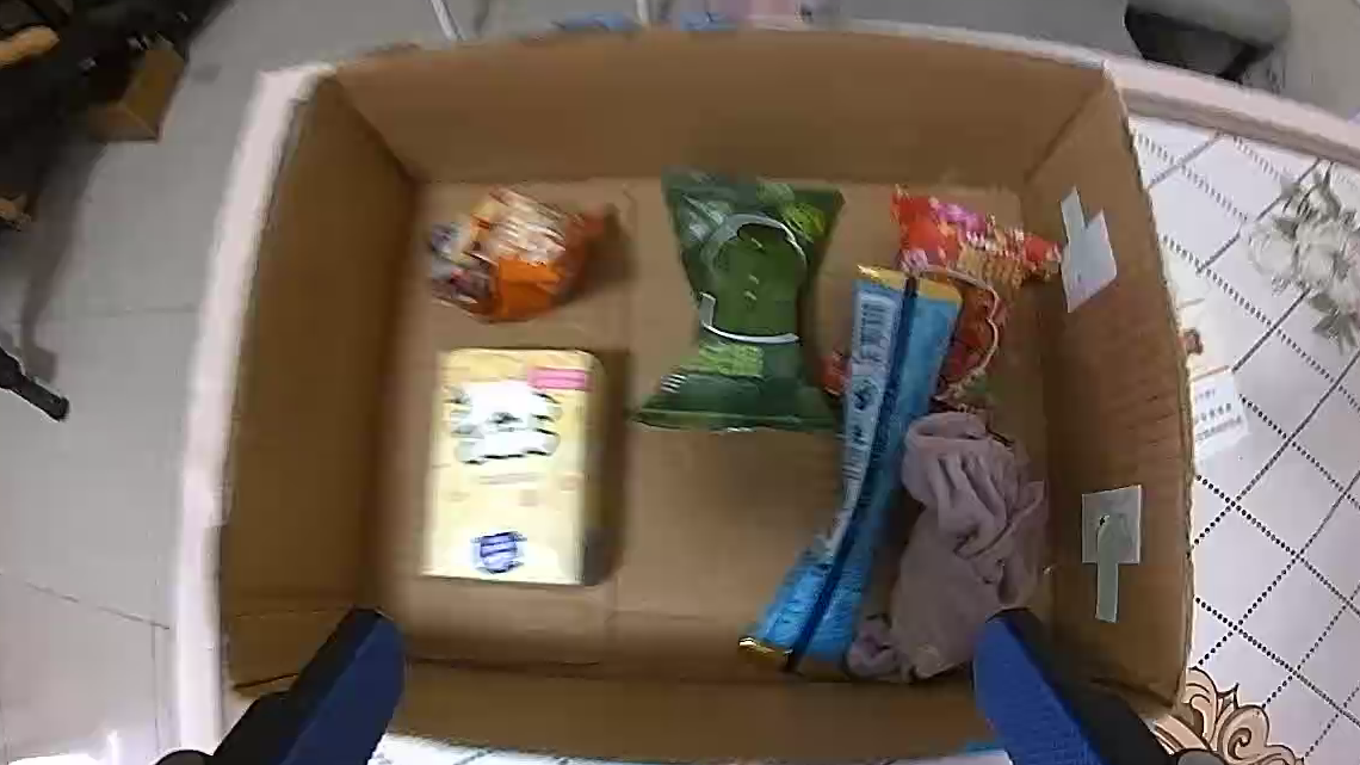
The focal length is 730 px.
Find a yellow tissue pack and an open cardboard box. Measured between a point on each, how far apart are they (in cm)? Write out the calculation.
Yellow tissue pack: pixel (520, 464), depth ≈ 27.6 cm
Open cardboard box: pixel (681, 106), depth ≈ 29.5 cm
Gap in the image plane ≈ 16.2 cm
Depth gap = 29.5 − 27.6 = 1.9 cm
Distance = √(gap in the image plane² + depth gap²) = √(16.2² + 1.9²) = 16.3 cm
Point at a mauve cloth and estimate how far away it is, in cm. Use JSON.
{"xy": [974, 524], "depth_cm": 25.0}
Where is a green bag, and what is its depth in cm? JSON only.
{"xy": [753, 309], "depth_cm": 28.9}
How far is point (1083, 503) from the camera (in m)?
0.279
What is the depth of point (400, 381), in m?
0.334
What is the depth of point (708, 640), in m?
0.306
